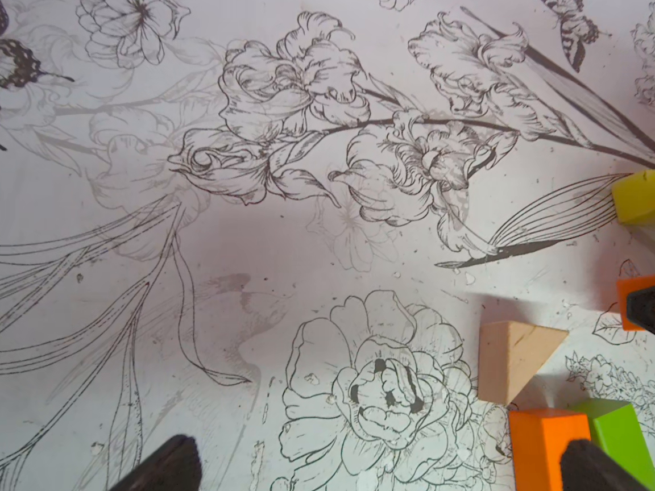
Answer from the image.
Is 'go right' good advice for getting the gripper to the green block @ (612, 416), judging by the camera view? yes
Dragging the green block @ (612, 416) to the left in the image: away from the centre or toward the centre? toward the centre
